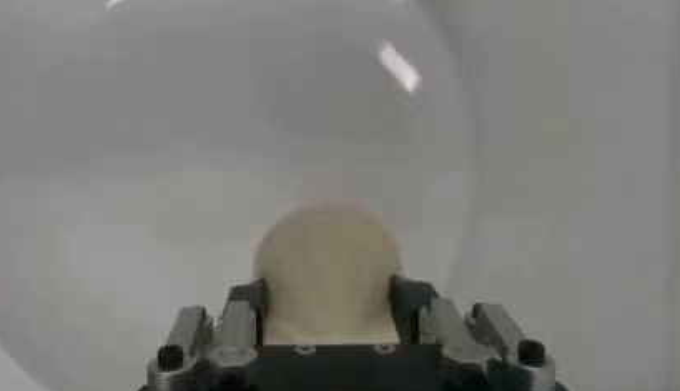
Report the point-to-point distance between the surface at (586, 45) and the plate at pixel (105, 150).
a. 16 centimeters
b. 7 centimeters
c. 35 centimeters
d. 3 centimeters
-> c
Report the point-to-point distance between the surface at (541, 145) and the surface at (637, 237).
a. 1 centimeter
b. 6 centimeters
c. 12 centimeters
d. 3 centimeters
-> c
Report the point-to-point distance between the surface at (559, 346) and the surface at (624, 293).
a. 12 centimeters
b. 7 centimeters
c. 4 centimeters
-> b
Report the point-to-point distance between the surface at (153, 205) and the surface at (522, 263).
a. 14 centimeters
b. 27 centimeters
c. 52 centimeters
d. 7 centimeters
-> b
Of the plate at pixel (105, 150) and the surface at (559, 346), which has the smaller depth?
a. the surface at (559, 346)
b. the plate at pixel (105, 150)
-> b
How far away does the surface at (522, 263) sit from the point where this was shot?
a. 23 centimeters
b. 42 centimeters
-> b
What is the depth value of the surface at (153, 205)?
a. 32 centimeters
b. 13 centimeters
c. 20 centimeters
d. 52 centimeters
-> a
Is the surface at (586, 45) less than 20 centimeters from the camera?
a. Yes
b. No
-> b
